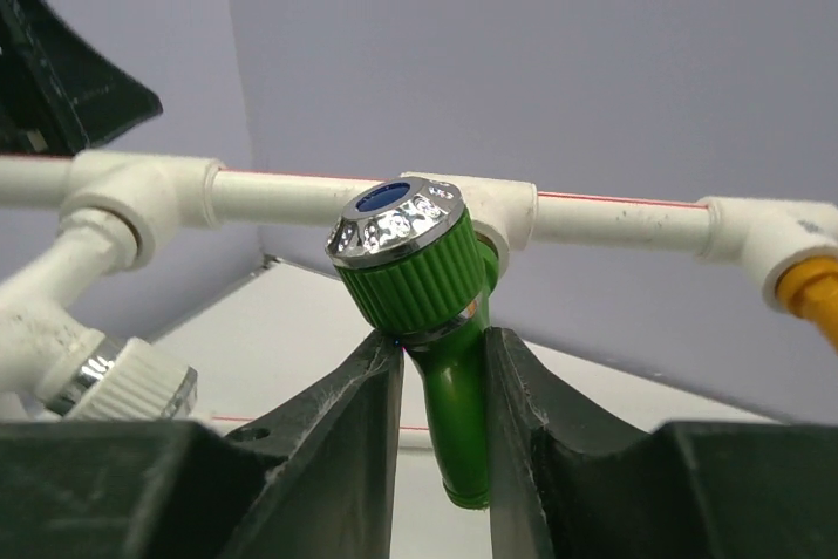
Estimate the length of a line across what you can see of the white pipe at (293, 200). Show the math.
Real size ≈ 2.3 cm
Edges: (292, 224), (295, 175)
Size in pixels = √((295 - 292)² + (224 - 175)²) = 49 px
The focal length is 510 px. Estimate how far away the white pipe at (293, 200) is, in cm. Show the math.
Distance from the camera = focal length · real size / size in pixels = 510 · 2.3 / 49 = 23.9 cm
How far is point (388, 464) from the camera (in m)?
0.103
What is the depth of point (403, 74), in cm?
67.0
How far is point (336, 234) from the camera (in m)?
0.131
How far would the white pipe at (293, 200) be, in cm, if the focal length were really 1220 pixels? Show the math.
Distance from the camera = focal length · real size / size in pixels = 1220 · 2.3 / 49 = 57.3 cm
